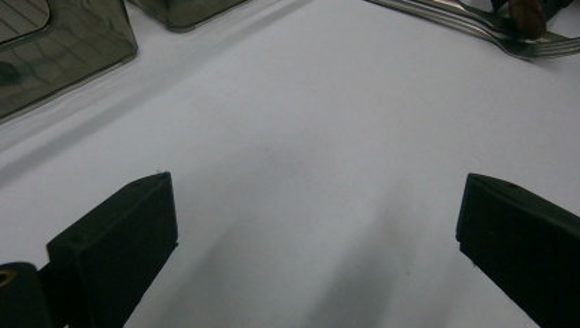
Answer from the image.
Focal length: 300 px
### From this vantage point, how far off is the point at 416,219?
It's roughly 13.4 cm from the lens.

### Give me the depth of the point at 257,62.
Close to 18.2 cm.

### How far back from the lens is the point at 73,306?
About 5.4 cm.

### Estimate the true distance between the point at 328,205 and the point at 441,34.
I'd say 18.2 cm.

### Let me know the depth of the point at 531,18.
I'd estimate 21.0 cm.

### distance camera the point at 328,205
Around 13.3 cm.

### So how far is the point at 257,62 from the point at 73,306?
Just about 15.7 cm.

### How far is the point at 531,18 from the point at 416,219?
About 18.8 cm apart.

